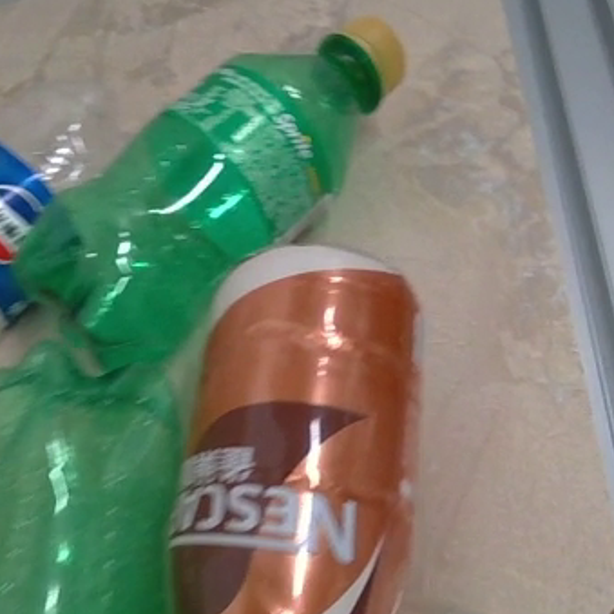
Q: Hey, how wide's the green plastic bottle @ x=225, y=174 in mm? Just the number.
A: 56
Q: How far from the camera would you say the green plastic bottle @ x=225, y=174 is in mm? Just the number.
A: 217
